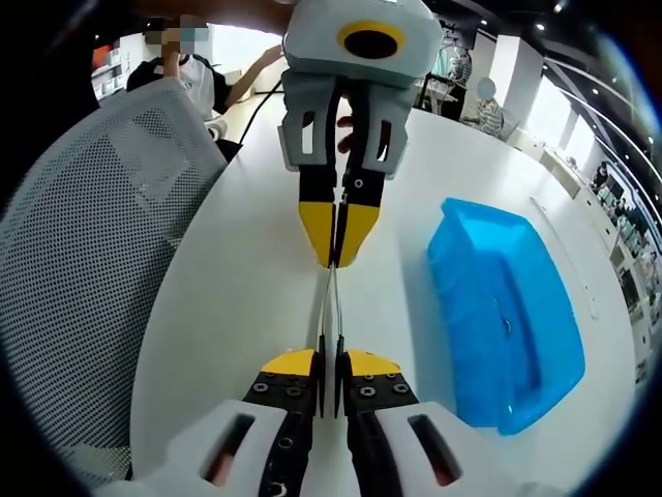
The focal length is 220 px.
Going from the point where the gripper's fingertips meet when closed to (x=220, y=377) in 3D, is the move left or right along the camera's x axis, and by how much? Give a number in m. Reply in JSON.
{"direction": "left", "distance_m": 0.072}

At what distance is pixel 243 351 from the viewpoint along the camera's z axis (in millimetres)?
118

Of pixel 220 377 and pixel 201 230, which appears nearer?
pixel 220 377

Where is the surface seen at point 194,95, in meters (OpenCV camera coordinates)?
(-0.463, -0.525, 0.479)

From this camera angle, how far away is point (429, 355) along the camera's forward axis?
12.6cm

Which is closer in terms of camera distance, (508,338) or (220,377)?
(220,377)

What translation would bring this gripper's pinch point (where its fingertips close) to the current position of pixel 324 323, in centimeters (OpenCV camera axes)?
(-1.0, -1.6, 1.1)

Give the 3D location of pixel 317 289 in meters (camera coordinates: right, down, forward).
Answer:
(-0.011, 0.026, 0.152)

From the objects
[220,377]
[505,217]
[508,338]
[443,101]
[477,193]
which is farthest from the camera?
[443,101]

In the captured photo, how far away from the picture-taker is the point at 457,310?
0.127 m

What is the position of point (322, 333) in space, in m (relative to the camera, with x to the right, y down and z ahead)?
(-0.007, 0.051, 0.131)

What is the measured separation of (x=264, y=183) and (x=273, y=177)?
0.61 inches

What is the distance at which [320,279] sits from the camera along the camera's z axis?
0.157m

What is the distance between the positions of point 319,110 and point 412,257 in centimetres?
13.5

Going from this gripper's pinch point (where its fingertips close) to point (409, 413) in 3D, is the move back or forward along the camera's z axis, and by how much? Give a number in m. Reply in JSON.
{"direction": "back", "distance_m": 0.076}

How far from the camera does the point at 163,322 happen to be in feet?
0.387

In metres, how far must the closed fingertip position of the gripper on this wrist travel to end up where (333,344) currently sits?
0.007

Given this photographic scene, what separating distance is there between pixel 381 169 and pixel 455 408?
0.164m

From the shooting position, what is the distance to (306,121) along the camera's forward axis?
110mm

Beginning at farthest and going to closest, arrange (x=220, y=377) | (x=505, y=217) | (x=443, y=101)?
(x=443, y=101) > (x=505, y=217) > (x=220, y=377)

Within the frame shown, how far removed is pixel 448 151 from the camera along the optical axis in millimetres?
358

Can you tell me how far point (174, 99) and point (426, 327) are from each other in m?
0.346

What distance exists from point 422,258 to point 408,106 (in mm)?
123

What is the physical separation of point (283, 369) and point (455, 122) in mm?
839

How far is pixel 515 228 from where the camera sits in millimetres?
162

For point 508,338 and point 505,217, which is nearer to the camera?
point 508,338

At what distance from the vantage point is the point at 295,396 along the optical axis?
64mm
